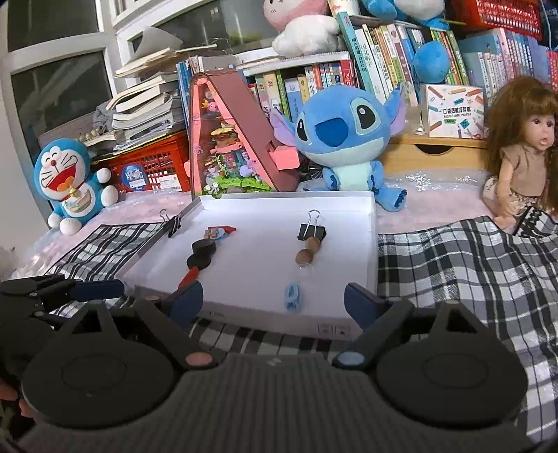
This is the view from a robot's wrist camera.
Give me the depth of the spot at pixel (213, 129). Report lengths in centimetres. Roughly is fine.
roughly 40 cm
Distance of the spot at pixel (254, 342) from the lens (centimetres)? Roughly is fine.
roughly 21 cm
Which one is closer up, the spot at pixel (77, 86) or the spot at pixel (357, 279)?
the spot at pixel (357, 279)
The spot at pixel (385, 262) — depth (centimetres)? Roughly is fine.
roughly 27 cm
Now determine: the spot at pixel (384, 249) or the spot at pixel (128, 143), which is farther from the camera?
the spot at pixel (128, 143)
